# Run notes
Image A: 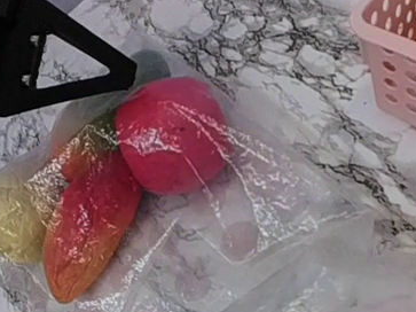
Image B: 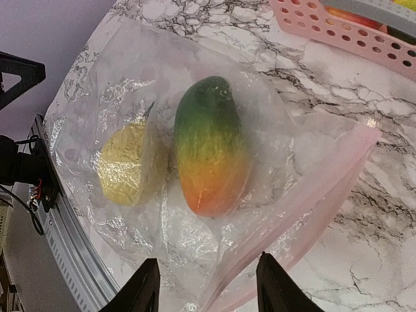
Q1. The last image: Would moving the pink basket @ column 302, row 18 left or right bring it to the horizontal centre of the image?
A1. left

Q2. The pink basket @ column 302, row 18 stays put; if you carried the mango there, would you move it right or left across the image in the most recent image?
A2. right

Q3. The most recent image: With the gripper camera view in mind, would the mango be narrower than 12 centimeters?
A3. yes

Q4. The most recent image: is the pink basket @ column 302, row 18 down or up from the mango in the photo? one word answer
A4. up

